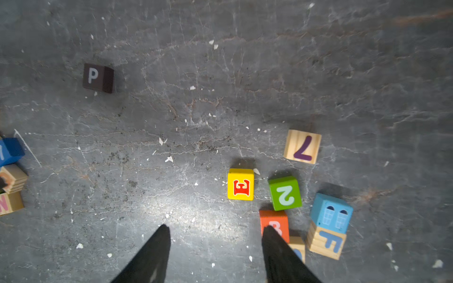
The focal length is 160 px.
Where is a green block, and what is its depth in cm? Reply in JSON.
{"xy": [285, 193], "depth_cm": 17.3}
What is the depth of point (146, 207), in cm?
21.9
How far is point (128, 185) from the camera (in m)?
0.22
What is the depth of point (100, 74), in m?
0.20
